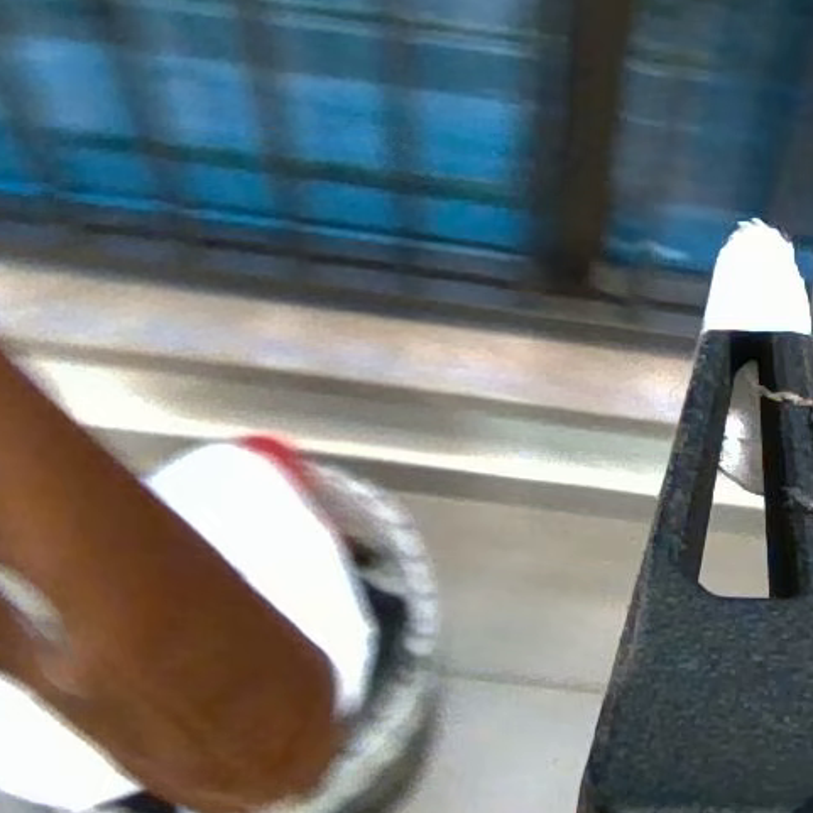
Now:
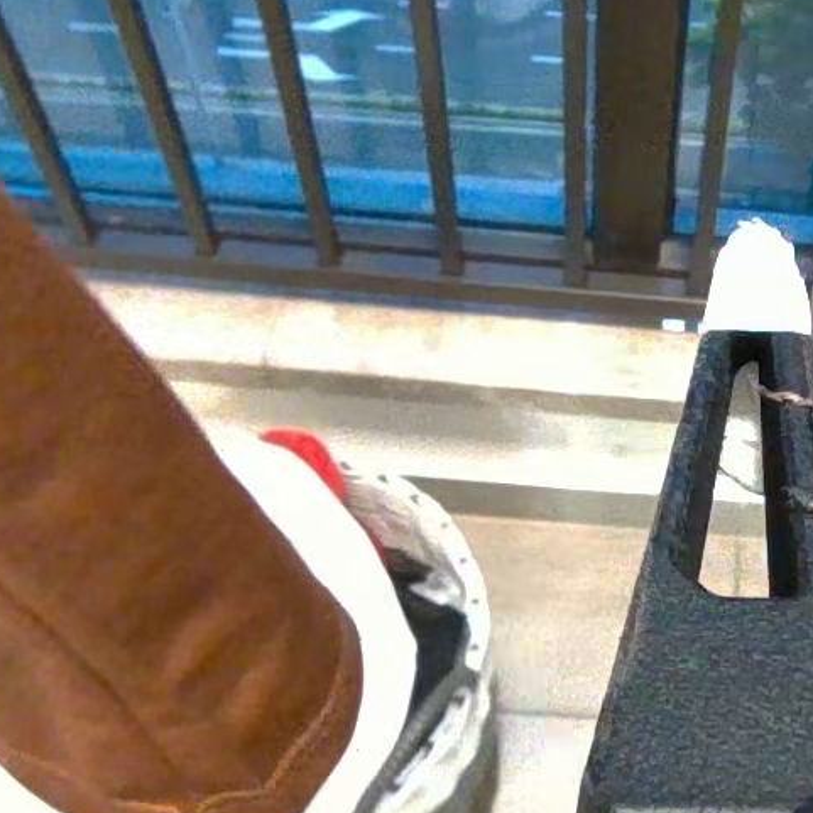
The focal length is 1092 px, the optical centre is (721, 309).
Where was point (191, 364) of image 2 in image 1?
[171, 359]
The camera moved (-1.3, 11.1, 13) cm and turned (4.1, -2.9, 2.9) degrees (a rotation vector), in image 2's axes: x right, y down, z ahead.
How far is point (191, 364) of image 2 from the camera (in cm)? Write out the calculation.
Match in image 1: (171, 359)
Lens distortion: small
Corrected for the turn = (171, 359) rotated by (-4.1, 2.9, -2.9) degrees = (240, 462)
Disparity in y = 462 - 364 = 98 px
Pixels from centre = 462 - 309 = 153 px
Depth = (focal length · move down - pixels from centre · move ahead) / disparity = (1092 · 11.1 - 153 · 13) / 98 = (12121.2 - 1989) / 98 = 10132.2 / 98 = 103.4 cm
